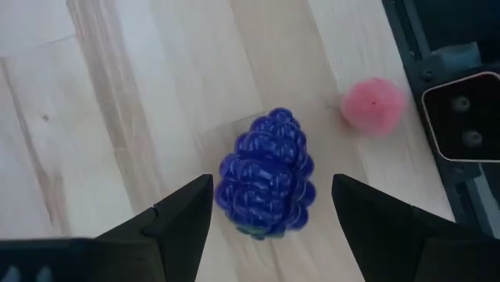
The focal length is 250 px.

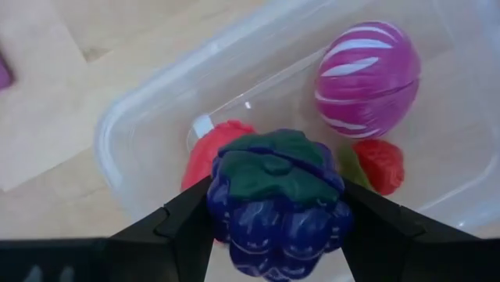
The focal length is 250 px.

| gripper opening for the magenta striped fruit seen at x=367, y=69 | 4.7 centimeters |
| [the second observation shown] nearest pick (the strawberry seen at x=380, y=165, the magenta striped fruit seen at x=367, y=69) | the magenta striped fruit |
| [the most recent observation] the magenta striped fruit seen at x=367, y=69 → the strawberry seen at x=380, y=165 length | 5.0 centimeters |
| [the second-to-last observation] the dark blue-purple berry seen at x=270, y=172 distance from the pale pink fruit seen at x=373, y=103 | 6.6 centimeters |
